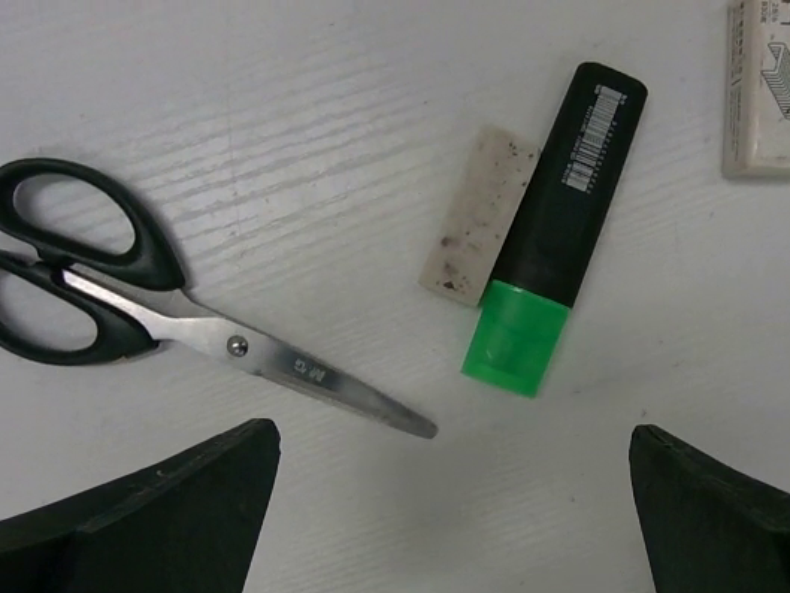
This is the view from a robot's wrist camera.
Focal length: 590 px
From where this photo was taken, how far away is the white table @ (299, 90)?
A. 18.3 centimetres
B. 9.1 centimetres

A. 18.3 centimetres

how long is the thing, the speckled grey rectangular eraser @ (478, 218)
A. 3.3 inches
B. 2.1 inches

B. 2.1 inches

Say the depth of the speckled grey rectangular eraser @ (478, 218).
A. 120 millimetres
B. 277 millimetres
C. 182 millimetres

C. 182 millimetres

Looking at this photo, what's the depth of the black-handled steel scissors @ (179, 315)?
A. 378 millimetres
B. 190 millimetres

B. 190 millimetres

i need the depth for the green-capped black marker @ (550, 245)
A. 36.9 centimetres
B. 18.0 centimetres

B. 18.0 centimetres

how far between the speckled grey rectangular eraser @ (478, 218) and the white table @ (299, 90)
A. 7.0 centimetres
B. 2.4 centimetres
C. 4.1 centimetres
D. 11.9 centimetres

A. 7.0 centimetres

